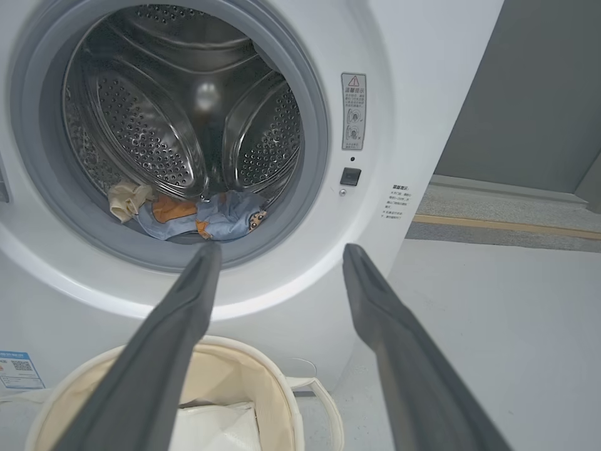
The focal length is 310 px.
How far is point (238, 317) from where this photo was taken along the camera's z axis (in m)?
0.465

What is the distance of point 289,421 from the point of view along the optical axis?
1.284 ft

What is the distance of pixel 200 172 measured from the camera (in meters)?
0.742

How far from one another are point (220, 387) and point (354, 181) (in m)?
0.387

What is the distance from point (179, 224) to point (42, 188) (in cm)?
17.3

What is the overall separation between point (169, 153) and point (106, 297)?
395 mm

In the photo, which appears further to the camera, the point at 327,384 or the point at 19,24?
the point at 327,384

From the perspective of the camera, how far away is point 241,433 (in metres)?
0.467

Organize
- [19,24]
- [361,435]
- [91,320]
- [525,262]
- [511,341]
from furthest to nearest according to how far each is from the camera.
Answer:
[525,262], [511,341], [361,435], [91,320], [19,24]

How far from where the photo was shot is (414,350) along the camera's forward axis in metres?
0.069

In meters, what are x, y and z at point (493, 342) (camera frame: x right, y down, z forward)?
(0.553, 0.337, 0.892)

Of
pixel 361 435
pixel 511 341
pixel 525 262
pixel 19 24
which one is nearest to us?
pixel 19 24

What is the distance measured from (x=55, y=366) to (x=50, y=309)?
0.422 ft

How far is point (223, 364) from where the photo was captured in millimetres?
475

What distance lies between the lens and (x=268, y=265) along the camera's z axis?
0.450 m

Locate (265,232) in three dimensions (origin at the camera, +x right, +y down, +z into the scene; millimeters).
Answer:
(-49, 10, 426)

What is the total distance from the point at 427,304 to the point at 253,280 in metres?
0.721

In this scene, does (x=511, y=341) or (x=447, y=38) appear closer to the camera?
(x=447, y=38)

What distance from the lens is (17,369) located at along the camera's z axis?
45.0 centimetres

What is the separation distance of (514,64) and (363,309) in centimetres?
169.6

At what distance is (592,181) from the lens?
1.770m

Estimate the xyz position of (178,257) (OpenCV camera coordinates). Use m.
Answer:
(-0.176, 0.046, 0.439)

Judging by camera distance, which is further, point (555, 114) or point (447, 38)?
point (555, 114)
